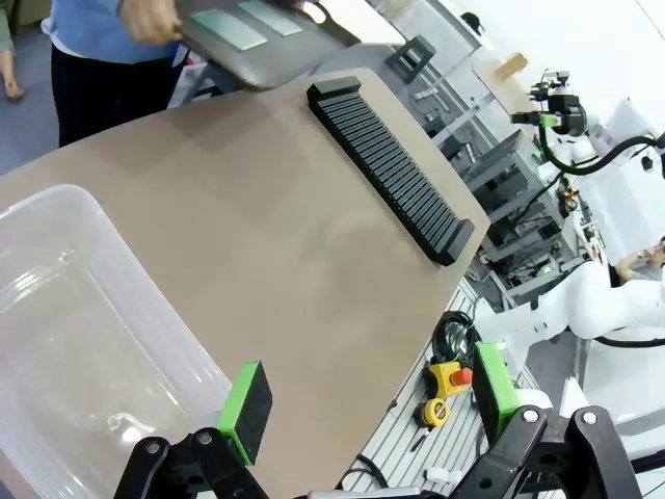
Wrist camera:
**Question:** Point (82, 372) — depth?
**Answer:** About 0.336m.

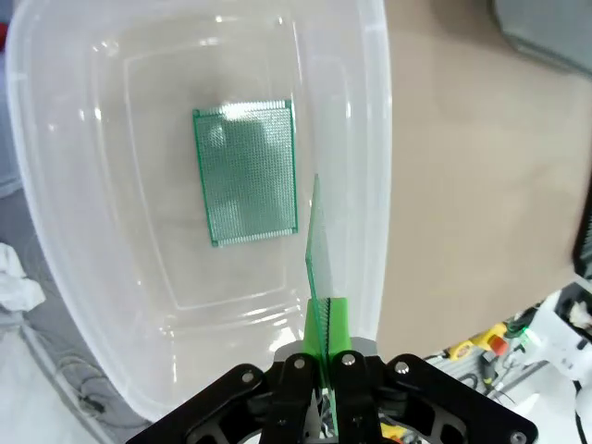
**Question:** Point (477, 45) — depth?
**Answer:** About 0.290m.

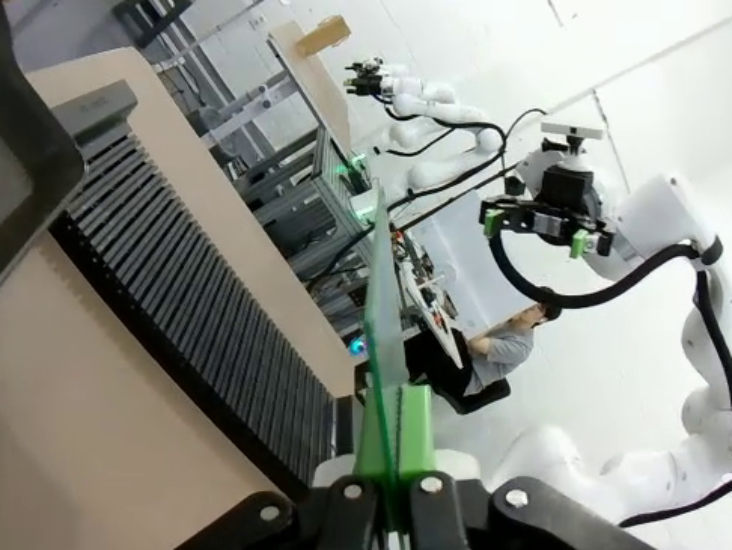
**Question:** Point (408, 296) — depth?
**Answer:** About 2.530m.

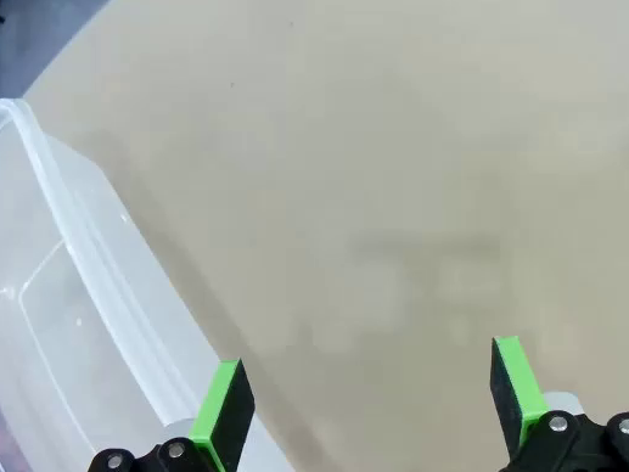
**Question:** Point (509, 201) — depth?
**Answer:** About 0.235m.

